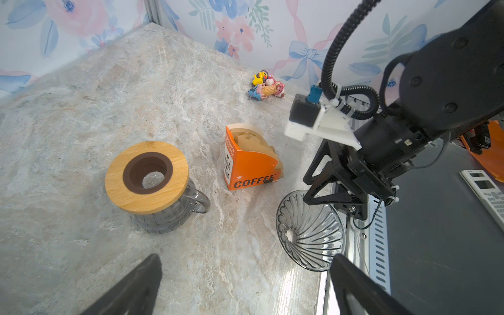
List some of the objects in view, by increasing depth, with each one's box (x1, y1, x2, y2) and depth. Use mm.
1. orange coffee filter box: [224, 123, 283, 190], 297 mm
2. small colorful toy figurine: [248, 81, 285, 101], 491 mm
3. small colorful toy figurine: [252, 70, 269, 86], 522 mm

